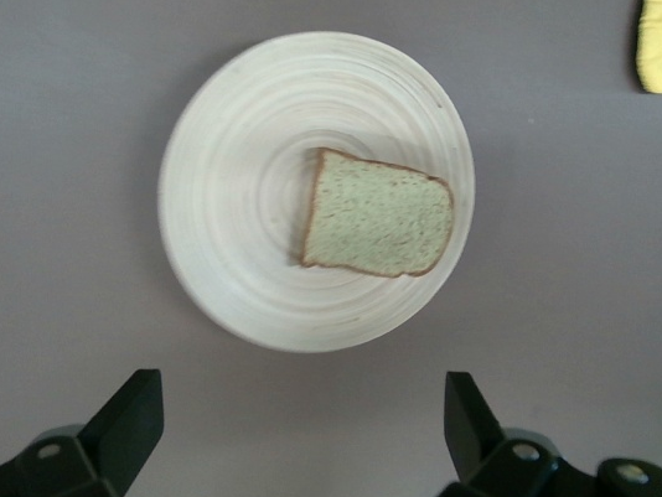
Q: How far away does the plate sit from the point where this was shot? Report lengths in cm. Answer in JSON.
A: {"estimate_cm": 44.5}
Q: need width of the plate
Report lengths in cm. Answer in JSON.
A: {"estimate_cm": 30.5}
